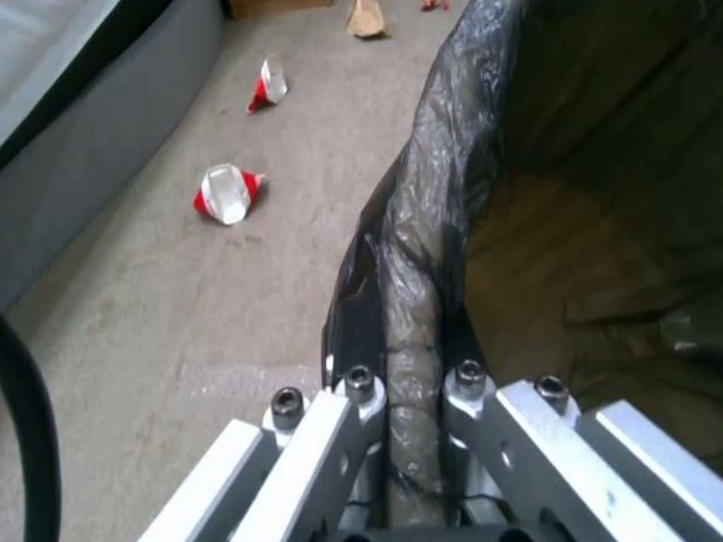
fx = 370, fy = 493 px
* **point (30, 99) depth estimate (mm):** 692
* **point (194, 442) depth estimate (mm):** 510
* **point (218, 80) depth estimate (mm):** 1187
